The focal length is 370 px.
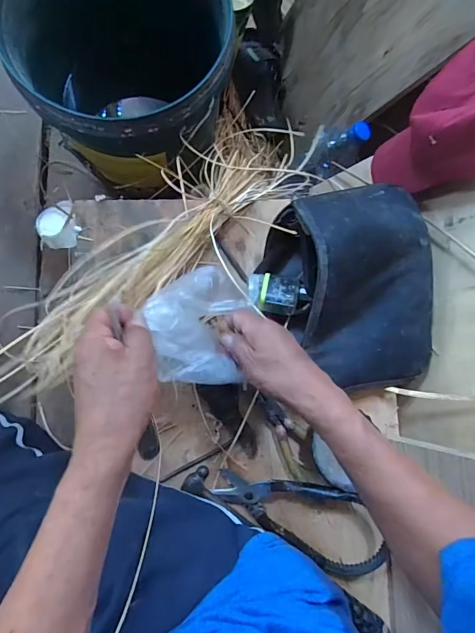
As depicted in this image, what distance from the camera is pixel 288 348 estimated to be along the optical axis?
33.6 centimetres

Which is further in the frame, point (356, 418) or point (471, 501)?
point (471, 501)

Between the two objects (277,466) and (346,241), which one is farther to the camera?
(277,466)

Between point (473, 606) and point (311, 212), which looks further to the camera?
point (311, 212)

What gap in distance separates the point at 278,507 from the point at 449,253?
0.381 metres

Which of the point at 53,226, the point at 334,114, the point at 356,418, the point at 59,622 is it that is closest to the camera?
the point at 59,622

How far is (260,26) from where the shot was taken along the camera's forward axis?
2.659 ft

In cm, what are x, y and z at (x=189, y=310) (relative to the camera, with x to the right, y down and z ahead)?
(-4.9, -0.6, 38.0)

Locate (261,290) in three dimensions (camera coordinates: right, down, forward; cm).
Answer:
(2.8, -3.0, 42.9)

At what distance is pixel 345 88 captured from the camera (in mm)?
672

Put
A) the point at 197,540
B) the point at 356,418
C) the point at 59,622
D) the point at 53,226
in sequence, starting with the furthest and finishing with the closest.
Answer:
the point at 53,226, the point at 197,540, the point at 356,418, the point at 59,622

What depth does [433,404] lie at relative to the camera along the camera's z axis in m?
0.496

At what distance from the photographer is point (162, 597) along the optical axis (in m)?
0.319

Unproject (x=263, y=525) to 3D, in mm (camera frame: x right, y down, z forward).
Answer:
(31, 252, 450)

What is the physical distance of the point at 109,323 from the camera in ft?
1.013

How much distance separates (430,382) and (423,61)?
0.452m

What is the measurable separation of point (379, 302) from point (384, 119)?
0.356 m

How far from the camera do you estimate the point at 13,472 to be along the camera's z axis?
374 millimetres

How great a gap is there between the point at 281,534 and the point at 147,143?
0.530 metres

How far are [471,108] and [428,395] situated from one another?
12.52 inches

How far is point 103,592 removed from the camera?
1.033 feet

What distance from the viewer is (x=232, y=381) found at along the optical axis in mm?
382

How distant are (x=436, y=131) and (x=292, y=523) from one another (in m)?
0.488
